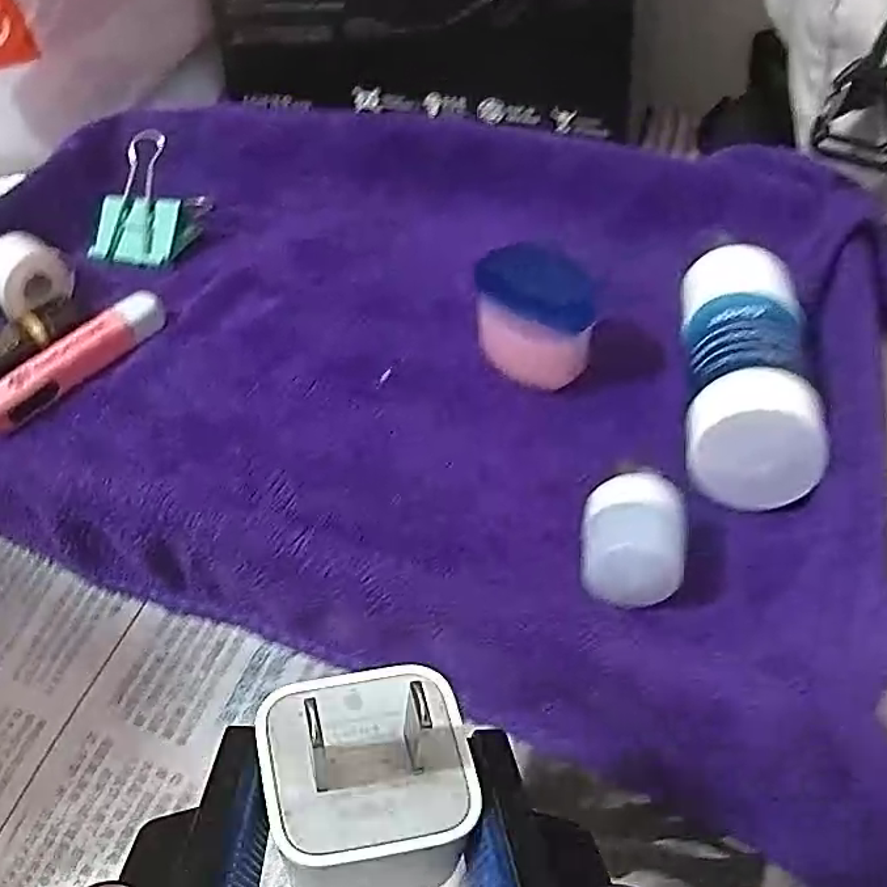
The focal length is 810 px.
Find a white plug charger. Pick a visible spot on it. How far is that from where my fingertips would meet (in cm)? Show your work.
Where the fingertips would meet: pixel (376, 769), depth ≈ 12.9 cm
White plug charger: pixel (366, 764), depth ≈ 10.2 cm
Forward = object depth - fingertip depth = 10.2 - 12.9 = -2.7 cm
Right of the fingertips ≈ -0.2 cm
Down from the fingertips ≈ -0.8 cm
Distance = √(forward² + right² + down²) = √((-2.7)² + (-0.2)² + (-0.8)²) = 2.8 cm
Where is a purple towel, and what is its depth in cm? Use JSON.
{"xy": [316, 468], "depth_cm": 21.8}
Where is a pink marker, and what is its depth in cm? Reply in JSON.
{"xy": [104, 338], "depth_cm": 25.1}
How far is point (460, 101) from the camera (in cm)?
33.6
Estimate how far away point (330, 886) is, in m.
0.102
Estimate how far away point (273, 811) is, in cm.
9.8
